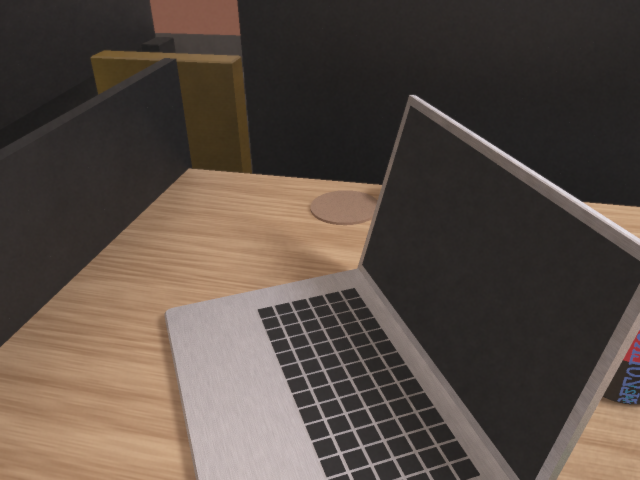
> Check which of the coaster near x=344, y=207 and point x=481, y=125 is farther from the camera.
point x=481, y=125
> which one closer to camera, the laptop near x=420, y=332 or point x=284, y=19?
the laptop near x=420, y=332
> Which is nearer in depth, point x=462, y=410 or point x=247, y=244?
point x=462, y=410
